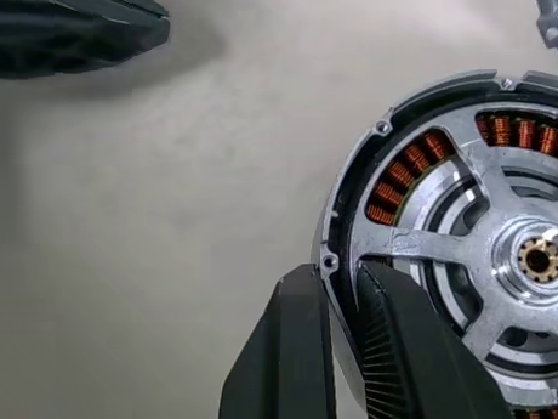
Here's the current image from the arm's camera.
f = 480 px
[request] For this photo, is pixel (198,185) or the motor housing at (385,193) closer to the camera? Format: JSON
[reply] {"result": "motor housing at (385,193)"}
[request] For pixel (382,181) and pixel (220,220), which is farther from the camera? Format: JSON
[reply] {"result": "pixel (220,220)"}
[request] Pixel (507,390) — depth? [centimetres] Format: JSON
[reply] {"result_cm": 9.9}
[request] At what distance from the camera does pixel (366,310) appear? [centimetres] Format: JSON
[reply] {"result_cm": 8.5}
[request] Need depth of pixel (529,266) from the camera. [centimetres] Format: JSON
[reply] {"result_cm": 9.4}
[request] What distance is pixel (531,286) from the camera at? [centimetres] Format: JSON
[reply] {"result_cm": 9.4}
